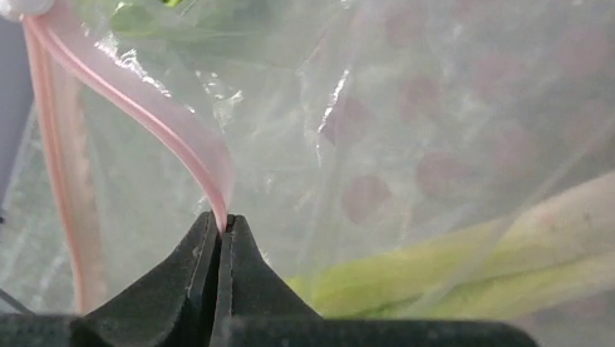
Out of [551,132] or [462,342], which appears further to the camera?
[551,132]

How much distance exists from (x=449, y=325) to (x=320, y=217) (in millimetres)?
366

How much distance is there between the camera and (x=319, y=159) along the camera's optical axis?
0.412m

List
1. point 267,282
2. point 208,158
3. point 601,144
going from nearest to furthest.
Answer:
point 267,282 → point 208,158 → point 601,144

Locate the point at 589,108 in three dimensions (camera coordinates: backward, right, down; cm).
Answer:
(-32.9, 15.9, -3.8)

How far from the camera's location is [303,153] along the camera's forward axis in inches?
16.54

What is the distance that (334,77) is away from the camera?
16.48 inches

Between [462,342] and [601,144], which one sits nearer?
[462,342]

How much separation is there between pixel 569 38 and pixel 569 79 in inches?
1.03

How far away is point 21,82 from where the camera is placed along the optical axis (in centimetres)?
68.9

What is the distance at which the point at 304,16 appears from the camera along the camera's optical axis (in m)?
0.440

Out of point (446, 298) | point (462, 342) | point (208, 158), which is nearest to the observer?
point (462, 342)

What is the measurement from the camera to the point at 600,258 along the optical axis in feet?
0.988

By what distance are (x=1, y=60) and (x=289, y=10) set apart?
441mm

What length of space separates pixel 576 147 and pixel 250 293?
29.1 cm

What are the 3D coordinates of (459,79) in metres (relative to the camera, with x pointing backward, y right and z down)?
(-0.370, 0.099, -0.062)

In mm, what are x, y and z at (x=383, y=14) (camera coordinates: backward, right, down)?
(-407, 55, -118)

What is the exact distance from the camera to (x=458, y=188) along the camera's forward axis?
0.358 metres

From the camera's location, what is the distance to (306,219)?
0.406 metres

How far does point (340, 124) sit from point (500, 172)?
0.382ft

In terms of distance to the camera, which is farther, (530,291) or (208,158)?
(530,291)

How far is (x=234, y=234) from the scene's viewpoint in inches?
4.89
